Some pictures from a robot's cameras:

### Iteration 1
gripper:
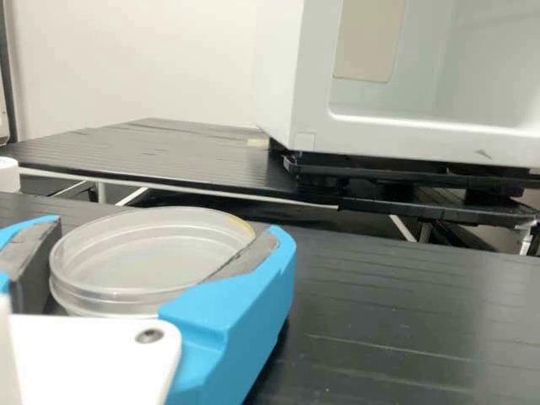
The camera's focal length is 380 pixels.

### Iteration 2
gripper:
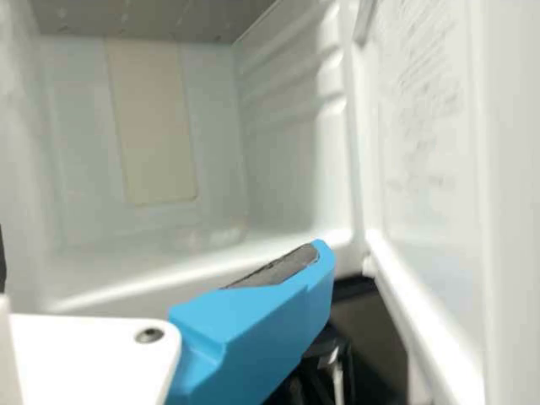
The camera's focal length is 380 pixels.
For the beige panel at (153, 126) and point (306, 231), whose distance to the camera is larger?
the beige panel at (153, 126)
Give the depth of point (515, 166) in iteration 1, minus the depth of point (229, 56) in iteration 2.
-189 millimetres
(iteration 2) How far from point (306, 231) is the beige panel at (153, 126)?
270 millimetres
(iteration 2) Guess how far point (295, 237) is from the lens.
417 millimetres
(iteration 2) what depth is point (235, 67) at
561 millimetres
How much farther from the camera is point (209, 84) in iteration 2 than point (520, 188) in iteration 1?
181 millimetres
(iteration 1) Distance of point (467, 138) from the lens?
366 millimetres
